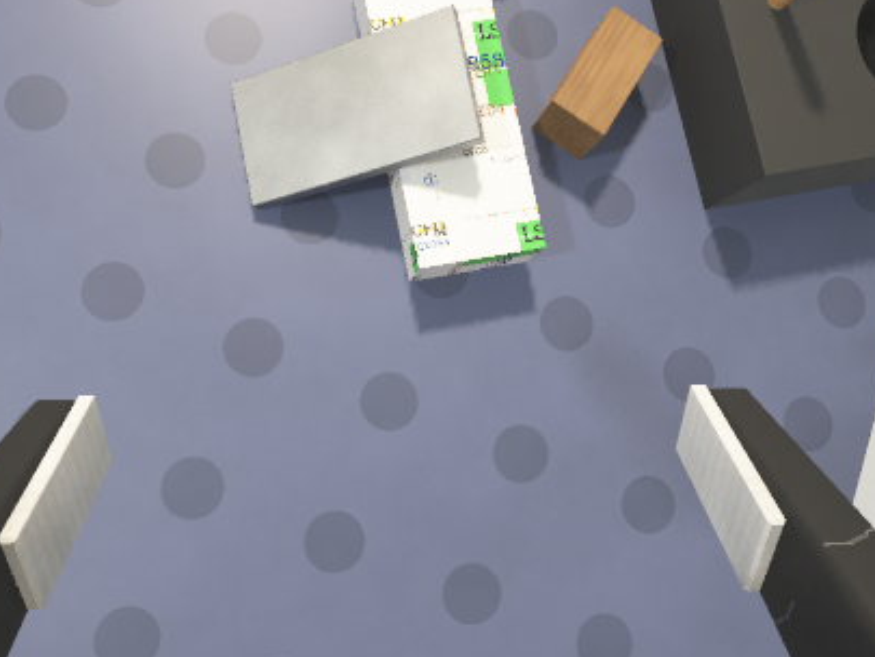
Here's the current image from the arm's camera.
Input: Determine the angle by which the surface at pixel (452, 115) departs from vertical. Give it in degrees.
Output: 63
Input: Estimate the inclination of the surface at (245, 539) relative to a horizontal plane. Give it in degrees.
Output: 0
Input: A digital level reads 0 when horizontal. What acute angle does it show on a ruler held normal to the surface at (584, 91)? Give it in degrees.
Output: 90
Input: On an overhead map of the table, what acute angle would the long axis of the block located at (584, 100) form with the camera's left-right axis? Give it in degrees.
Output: 58
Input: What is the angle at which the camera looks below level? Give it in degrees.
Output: 78
